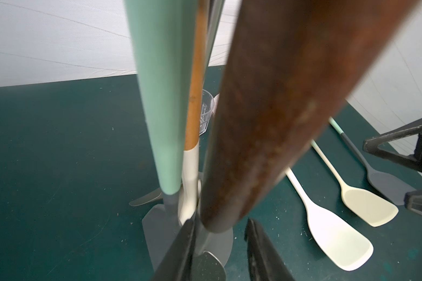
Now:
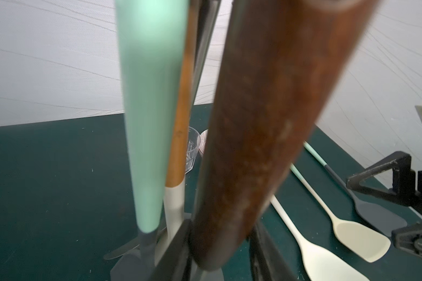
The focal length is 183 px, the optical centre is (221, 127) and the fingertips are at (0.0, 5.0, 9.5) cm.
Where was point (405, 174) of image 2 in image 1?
out of view
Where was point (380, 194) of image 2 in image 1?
[398, 159]
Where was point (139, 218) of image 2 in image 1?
[161, 180]
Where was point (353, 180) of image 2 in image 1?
[371, 143]
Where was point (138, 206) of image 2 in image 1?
[159, 169]
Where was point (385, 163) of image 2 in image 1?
[412, 128]
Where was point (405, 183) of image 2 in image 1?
out of view
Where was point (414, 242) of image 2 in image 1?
out of view
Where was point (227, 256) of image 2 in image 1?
[231, 224]
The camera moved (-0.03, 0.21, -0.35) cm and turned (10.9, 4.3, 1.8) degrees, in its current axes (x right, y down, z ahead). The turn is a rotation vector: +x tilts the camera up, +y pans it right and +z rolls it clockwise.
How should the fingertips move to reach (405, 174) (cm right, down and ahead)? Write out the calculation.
Same point in image 1: out of view, so can't triangulate
Depth by eye ≈ 22.7 cm
Right of the camera ≈ 23.0 cm
Down from the camera ≈ 5.5 cm
From the fingertips = (right, down, depth) − fingertips = (23.0, 5.5, 22.7) − (0.0, 5.0, 9.5) = (23.0, 0.5, 13.2) cm
Is that point where the fingertips would close? no
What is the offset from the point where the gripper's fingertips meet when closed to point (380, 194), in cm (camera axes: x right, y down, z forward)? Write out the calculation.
Same point in image 1: (398, 159)
Lens distortion: small
Without the rotation = (398, 159) rotated by (-10.9, -4.3, -1.8) degrees = (382, 188)
Parallax in y = 188 − 194 = -6 px, too small to triangulate
Depth by eye ≈ 23.3 cm
Right of the camera ≈ 20.3 cm
Down from the camera ≈ 8.1 cm
From the fingertips = (right, down, depth) − fingertips = (20.3, 8.1, 23.3) − (0.0, 5.0, 9.5) = (20.3, 3.1, 13.8) cm
Is that point where the fingertips would close? no
